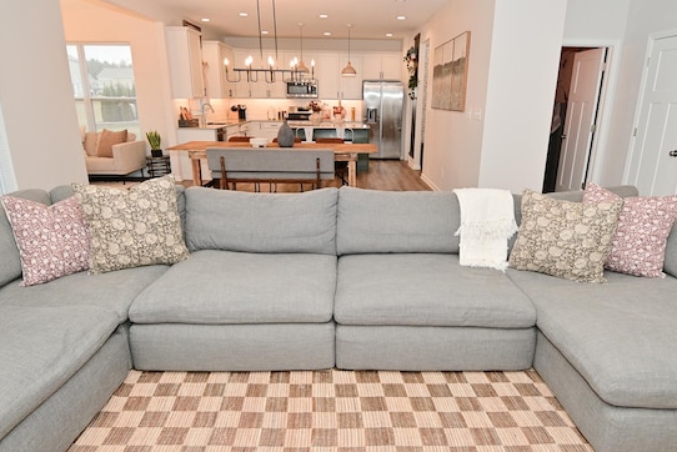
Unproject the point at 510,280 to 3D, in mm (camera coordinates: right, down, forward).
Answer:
(920, 291, 2163)

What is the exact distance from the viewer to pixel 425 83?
7.42m

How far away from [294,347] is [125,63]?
6.68 meters

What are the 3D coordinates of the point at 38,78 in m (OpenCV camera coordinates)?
(-2.56, -1.26, 3.66)

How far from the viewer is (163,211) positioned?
234 cm

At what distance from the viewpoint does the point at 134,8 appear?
5.40 m

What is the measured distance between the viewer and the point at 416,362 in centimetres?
203

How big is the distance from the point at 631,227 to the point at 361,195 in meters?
1.49

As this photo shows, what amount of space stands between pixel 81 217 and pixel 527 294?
7.75 ft

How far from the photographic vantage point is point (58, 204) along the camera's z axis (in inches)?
88.7

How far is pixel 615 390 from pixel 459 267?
37.8 inches

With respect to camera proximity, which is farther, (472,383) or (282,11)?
(282,11)

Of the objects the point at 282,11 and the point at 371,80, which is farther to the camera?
the point at 371,80

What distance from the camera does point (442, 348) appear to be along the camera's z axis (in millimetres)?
1997

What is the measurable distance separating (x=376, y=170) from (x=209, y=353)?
21.9 ft

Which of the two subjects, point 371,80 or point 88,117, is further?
point 371,80

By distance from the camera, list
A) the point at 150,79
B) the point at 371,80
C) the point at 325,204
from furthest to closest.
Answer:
the point at 371,80 > the point at 150,79 > the point at 325,204

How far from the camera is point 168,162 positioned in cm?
708

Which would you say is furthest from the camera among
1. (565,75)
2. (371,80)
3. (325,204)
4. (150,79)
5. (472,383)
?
(371,80)

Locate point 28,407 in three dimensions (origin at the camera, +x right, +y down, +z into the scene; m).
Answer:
(-1.01, 0.59, 1.39)

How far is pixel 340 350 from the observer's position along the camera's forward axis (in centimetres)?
204

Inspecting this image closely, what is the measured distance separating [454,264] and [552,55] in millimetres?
2729

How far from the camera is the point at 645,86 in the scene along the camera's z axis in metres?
4.23
